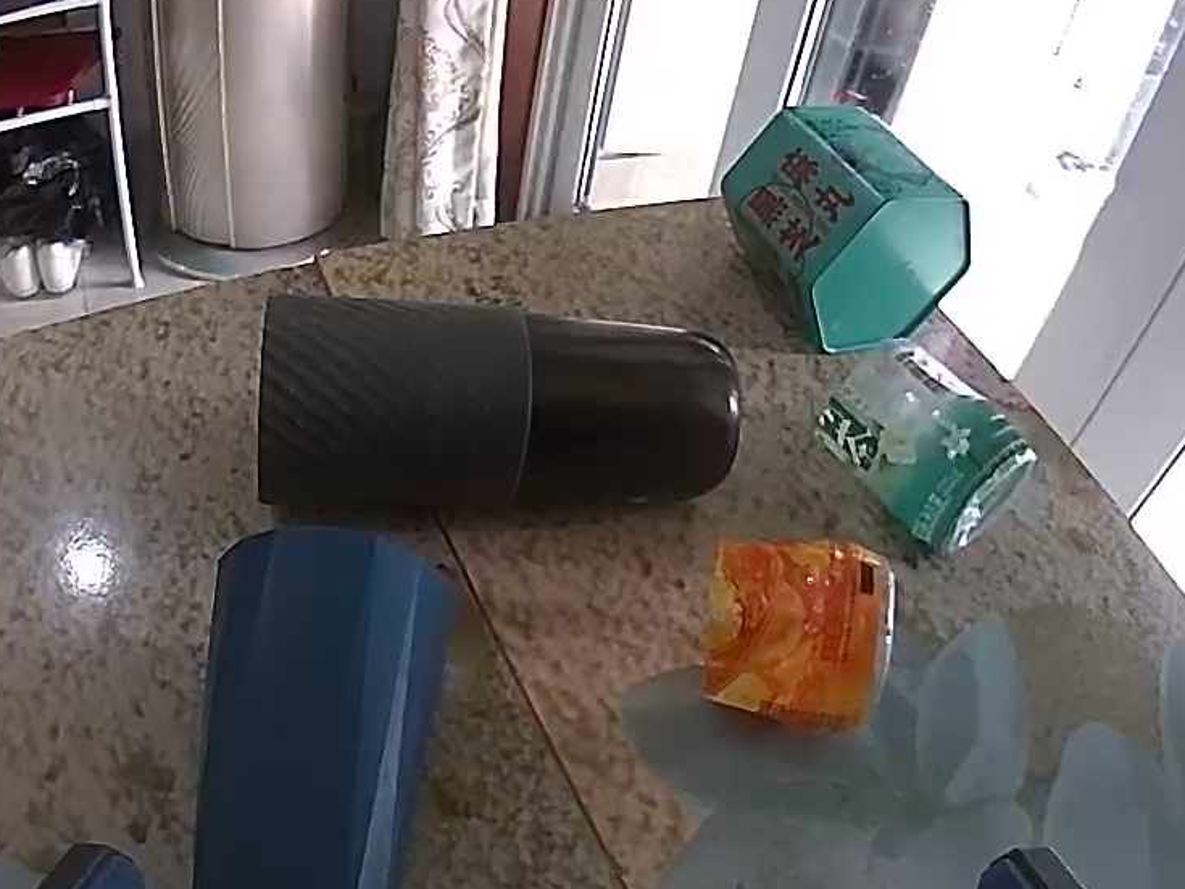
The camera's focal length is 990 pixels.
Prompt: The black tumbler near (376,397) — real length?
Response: The span of the black tumbler near (376,397) along its longest direction is 173 mm.

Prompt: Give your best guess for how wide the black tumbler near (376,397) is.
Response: To fit around the black tumbler near (376,397), the fingers should spread 72 mm.

